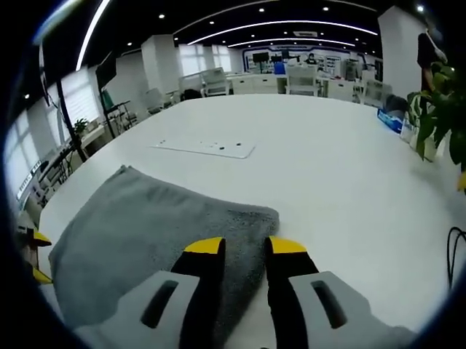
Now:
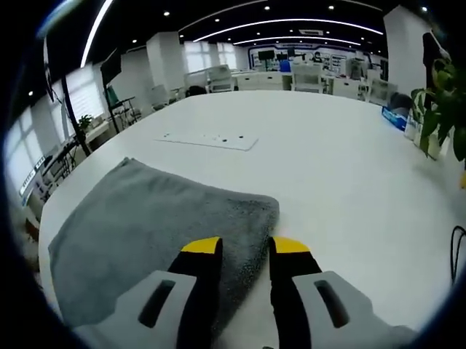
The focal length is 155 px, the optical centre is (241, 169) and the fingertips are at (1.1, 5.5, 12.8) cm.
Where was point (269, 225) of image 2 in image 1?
[269, 236]
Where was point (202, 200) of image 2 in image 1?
[202, 211]
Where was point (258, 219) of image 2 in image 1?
[258, 230]
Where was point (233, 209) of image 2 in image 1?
[233, 220]
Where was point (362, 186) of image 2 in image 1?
[358, 193]
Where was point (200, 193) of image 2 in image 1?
[200, 203]
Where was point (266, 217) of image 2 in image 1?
[266, 228]
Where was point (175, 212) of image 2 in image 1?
[175, 224]
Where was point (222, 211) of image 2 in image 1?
[223, 222]
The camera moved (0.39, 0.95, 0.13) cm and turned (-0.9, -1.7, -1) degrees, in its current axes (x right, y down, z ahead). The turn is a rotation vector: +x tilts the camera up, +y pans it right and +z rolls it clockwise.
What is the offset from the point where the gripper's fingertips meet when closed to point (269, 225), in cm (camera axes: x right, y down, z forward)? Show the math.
Same point in image 1: (269, 236)
Lens distortion: small
Corrected for the turn = (269, 236) rotated by (0.9, 1.7, 1) degrees = (272, 234)
Parallax in y = 234 - 225 = 9 px, too small to triangulate
Depth by eye ≈ 13.3 cm
Right of the camera ≈ 2.5 cm
Down from the camera ≈ 5.1 cm
From the fingertips = (right, down, depth) - fingertips = (2.5, 5.1, 13.3) - (1.1, 5.5, 12.8) = (1.4, -0.4, 0.5) cm
Between the fingers? maybe
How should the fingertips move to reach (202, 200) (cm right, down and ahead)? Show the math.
Same point in image 1: (202, 211)
Lens distortion: small
Corrected for the turn = (202, 211) rotated by (0.9, 1.7, 1) degrees = (206, 207)
Parallax in y = 207 - 200 = 7 px, too small to triangulate
Depth by eye ≈ 17.1 cm
Right of the camera ≈ -4.5 cm
Down from the camera ≈ 3.5 cm
From the fingertips = (right, down, depth) - fingertips = (-4.5, 3.5, 17.1) - (1.1, 5.5, 12.8) = (-5.6, -2.0, 4.3) cm
Between the fingers? no
